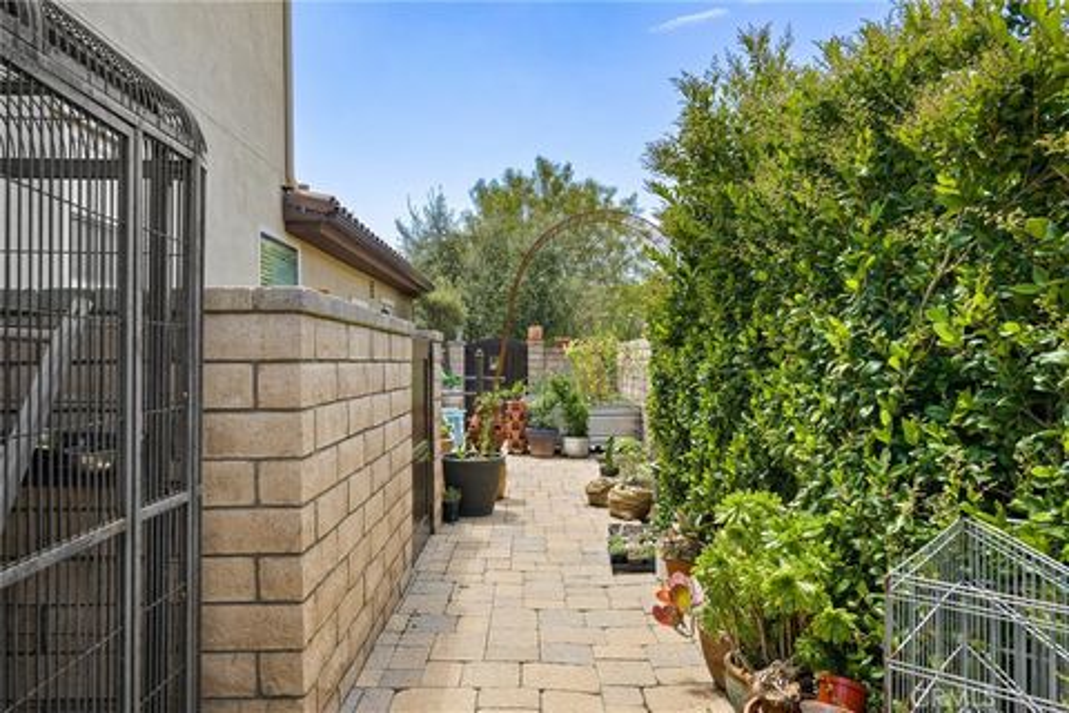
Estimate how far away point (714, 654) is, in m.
2.96
